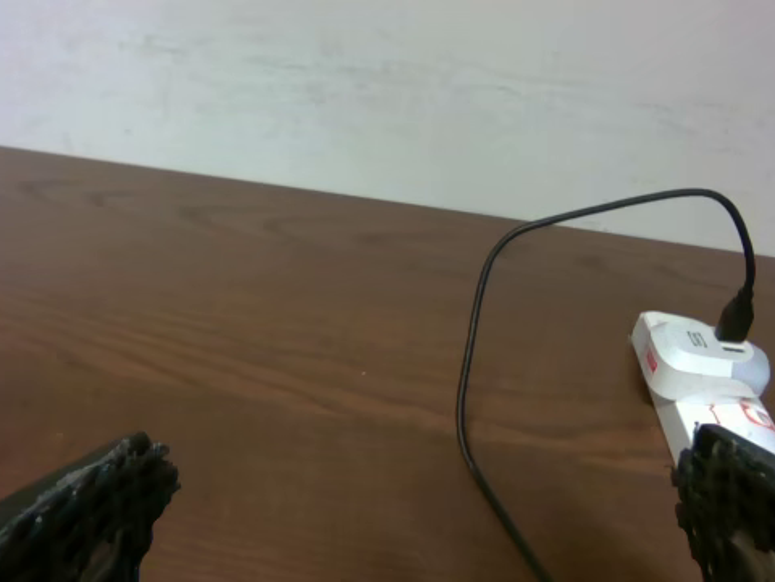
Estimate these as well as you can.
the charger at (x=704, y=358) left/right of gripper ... right
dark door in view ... false
